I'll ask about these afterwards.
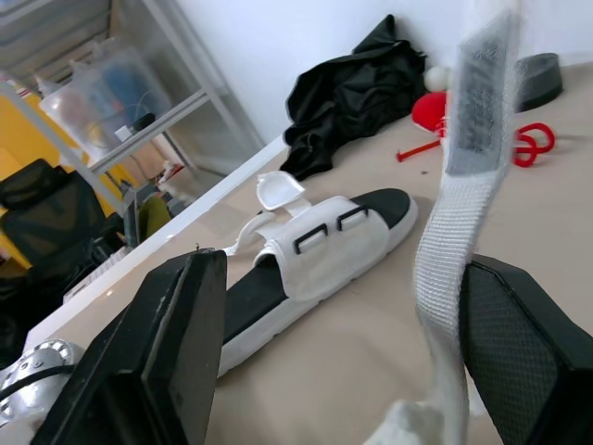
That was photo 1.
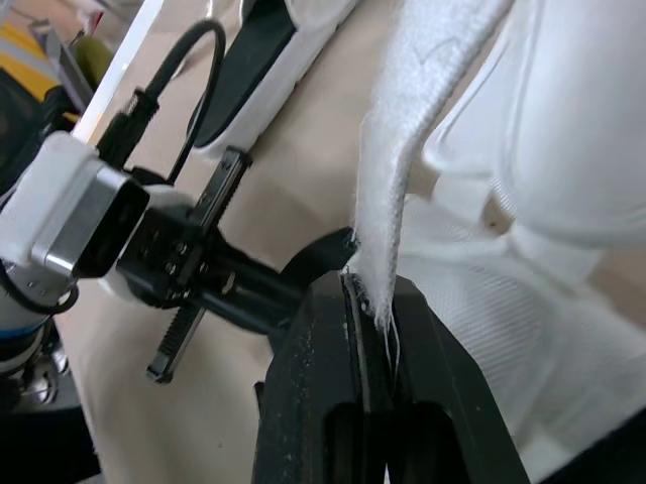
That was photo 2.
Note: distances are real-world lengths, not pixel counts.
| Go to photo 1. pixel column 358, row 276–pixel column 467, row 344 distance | 25.7 cm. |
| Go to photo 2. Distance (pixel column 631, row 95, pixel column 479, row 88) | 5.6 cm. |
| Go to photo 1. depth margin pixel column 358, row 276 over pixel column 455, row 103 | 24.3 cm. |
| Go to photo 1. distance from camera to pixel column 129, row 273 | 66.0 cm. |
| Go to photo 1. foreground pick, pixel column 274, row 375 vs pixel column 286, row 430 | Pixel column 286, row 430. |
